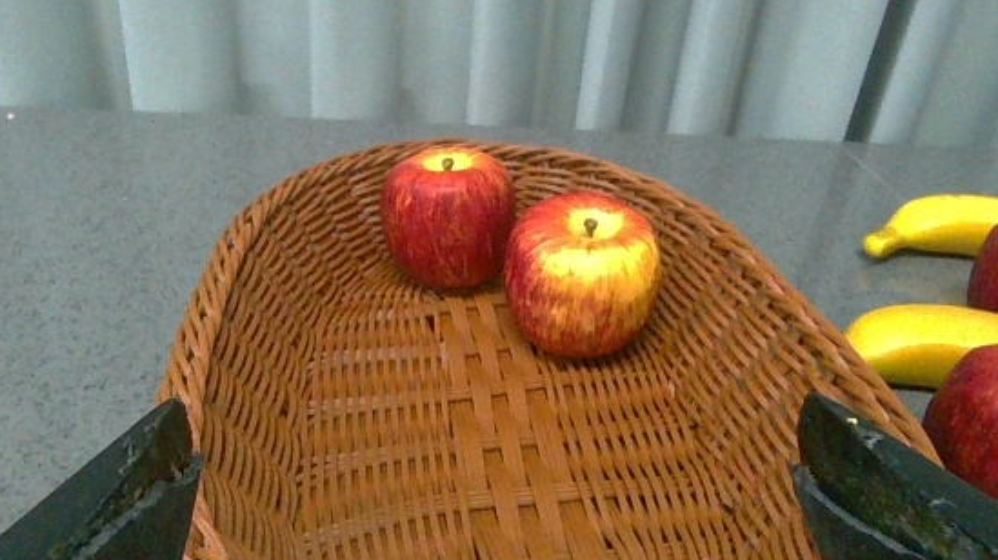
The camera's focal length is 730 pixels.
### How much more forward travel do the fingers need to be level with the woven wicker basket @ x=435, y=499? A rough figure will do. Reply in plain English.
Something like 108 millimeters.

### Would moving the gripper 200 millimeters in its pointing direction leave it still before the red-yellow apple @ x=958, y=420? True or false?
false

### With respect to the gripper, is the red-yellow apple @ x=958, y=420 located on the left or on the right? Reply in plain English.
The red-yellow apple @ x=958, y=420? right.

### Report the horizontal and vertical correction that brings the gripper in line with the woven wicker basket. A rough figure will do. Reply in plain English.
1 millimeter left and 141 millimeters down, roughly.

